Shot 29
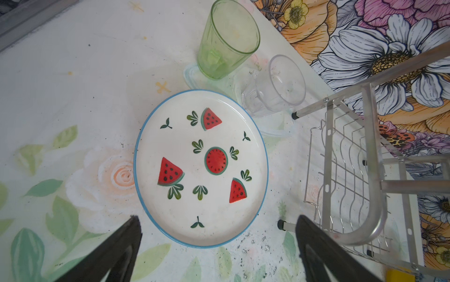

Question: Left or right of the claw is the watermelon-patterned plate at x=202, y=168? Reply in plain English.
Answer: Left, I think.

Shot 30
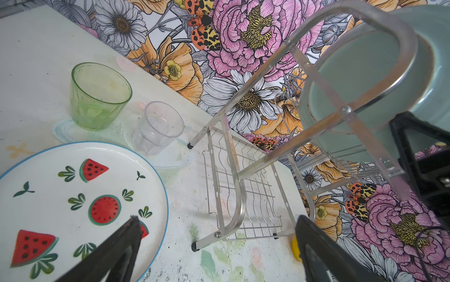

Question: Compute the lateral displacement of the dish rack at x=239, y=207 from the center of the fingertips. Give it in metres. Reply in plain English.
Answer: It's 0.034 metres to the right.

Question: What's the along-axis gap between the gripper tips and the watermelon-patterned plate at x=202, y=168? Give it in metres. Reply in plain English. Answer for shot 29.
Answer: I'd say 0.126 metres.

